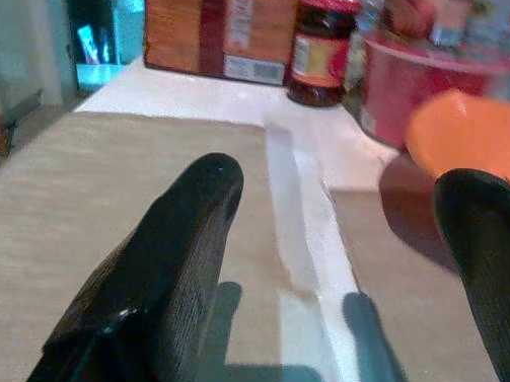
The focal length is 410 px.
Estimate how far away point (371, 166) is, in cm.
31.9
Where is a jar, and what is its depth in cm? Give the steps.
Pixel: (325, 14)
Opposite edges: (295, 42), (347, 53)
Size in the image = √((347 - 295)² + (53 - 42)²) = 53 px
True size ≈ 5.1 cm
Depth = focal length · true size / size in the image = 410 · 5.1 / 53 = 39.5 cm
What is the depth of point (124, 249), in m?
0.066
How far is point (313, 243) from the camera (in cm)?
22.7
